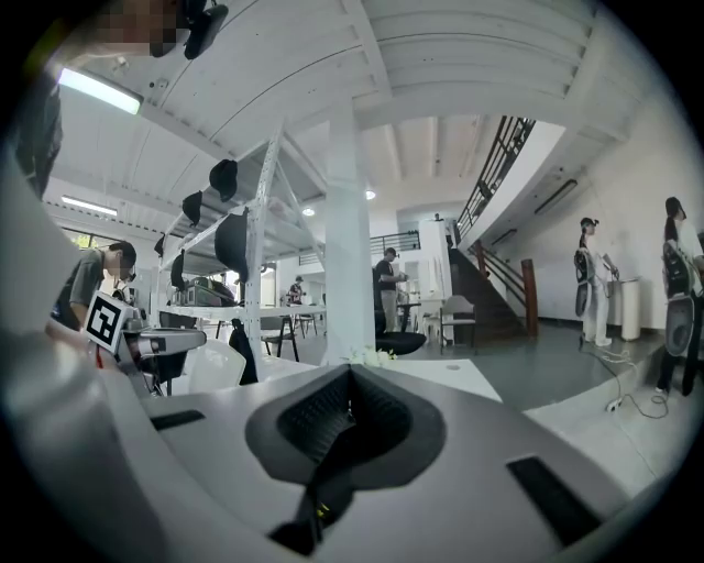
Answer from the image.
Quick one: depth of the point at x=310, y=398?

~0.071 m

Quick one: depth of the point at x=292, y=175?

~0.907 m

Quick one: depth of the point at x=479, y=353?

~1.878 m

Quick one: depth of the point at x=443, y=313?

~2.329 m

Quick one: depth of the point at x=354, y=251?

~0.878 m

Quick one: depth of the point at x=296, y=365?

~1.035 m

